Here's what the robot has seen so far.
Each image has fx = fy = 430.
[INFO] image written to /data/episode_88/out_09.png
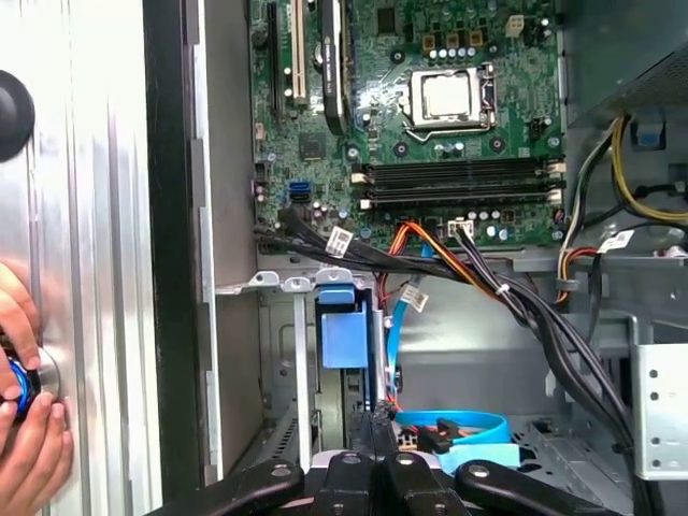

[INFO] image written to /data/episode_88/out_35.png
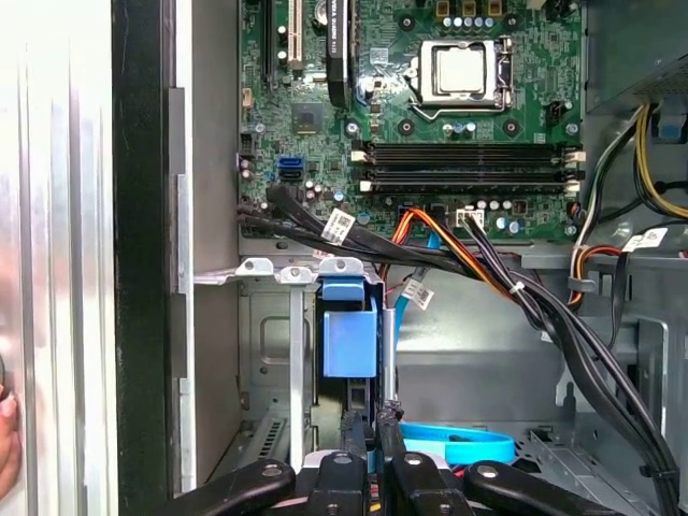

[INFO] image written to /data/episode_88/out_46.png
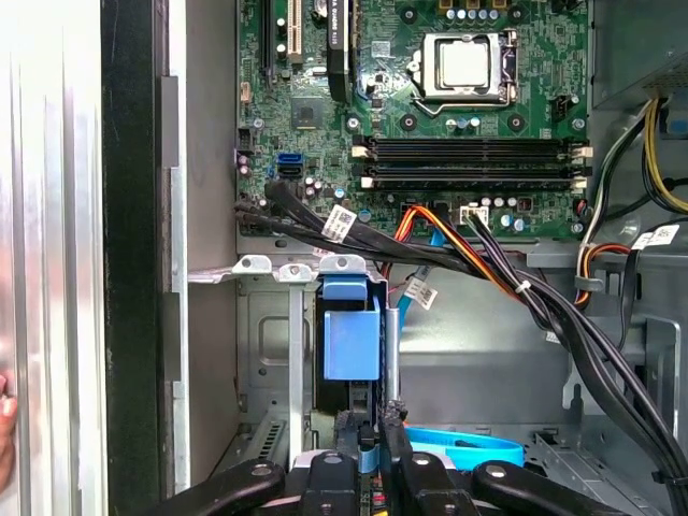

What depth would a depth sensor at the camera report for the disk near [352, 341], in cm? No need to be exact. 16 cm
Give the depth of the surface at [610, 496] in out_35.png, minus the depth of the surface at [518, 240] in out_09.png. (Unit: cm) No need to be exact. -9 cm
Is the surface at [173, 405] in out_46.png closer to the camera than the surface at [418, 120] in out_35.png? yes
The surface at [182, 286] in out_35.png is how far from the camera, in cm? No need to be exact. 16 cm
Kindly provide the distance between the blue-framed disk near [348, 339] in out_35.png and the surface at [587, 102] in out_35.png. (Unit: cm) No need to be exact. 27 cm
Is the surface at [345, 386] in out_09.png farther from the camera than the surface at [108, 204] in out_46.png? yes
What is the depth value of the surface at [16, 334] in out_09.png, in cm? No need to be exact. 35 cm
